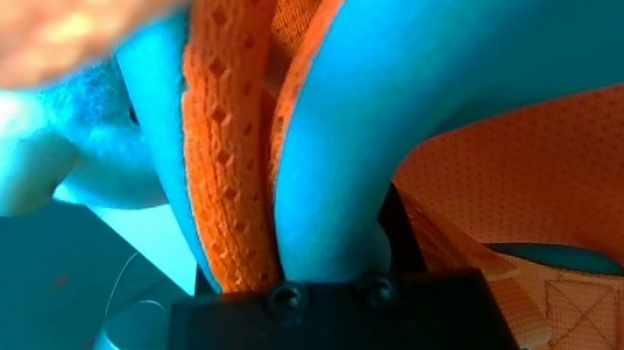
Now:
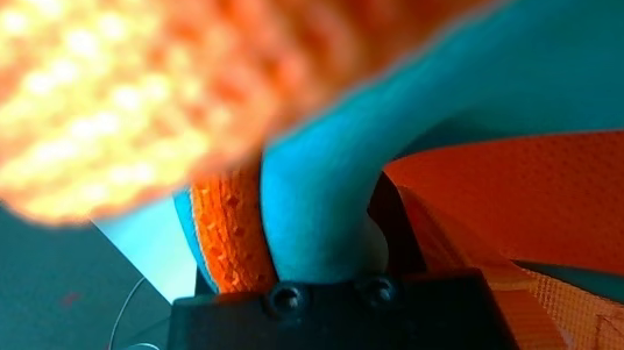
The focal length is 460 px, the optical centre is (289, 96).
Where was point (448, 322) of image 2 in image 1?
on the gripper
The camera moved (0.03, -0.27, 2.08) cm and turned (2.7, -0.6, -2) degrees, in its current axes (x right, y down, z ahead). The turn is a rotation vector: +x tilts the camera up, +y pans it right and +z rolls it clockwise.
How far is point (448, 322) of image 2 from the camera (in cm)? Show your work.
Same point in image 1: it moves with the camera, so can't triangulate
Estimated depth ≈ 6.8 cm
